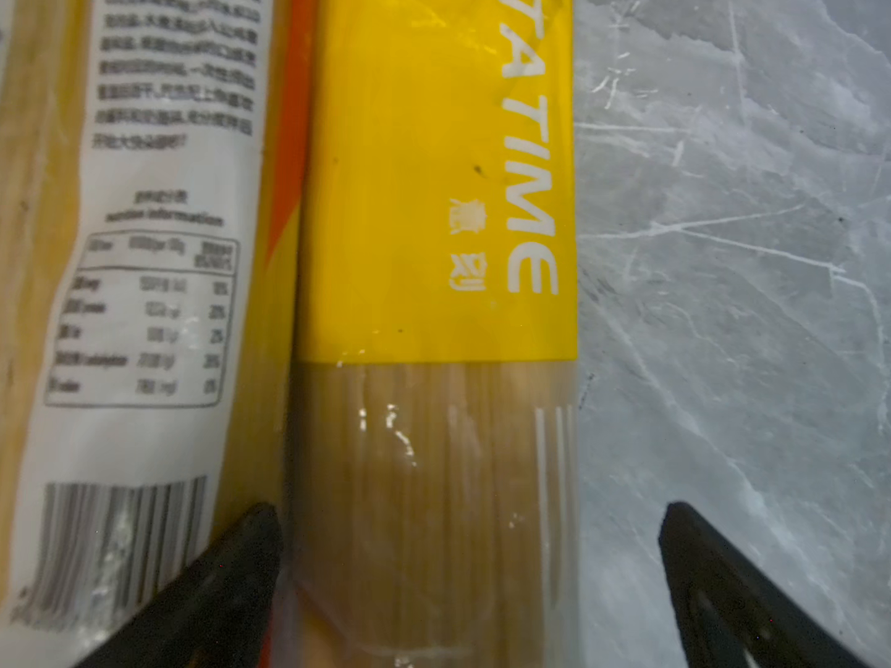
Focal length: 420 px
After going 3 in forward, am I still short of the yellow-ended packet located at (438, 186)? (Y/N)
N.

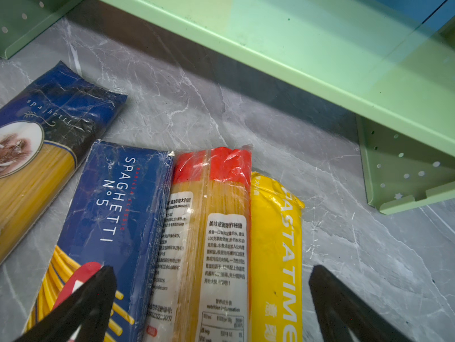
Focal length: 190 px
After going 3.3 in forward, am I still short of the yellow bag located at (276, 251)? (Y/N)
N.

